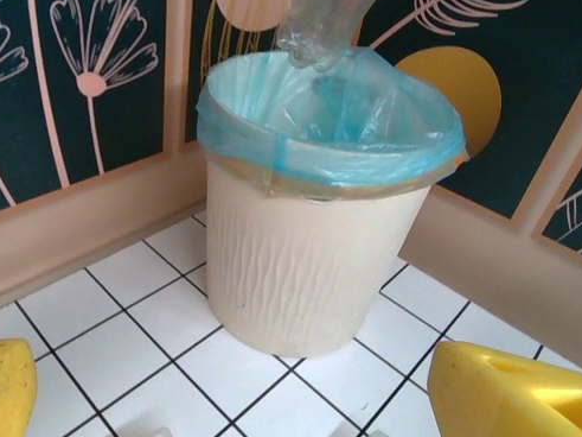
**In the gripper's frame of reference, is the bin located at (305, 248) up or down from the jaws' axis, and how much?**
Down: 17.8 centimetres

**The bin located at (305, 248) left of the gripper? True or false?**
False

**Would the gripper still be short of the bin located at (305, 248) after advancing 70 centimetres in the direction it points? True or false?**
False

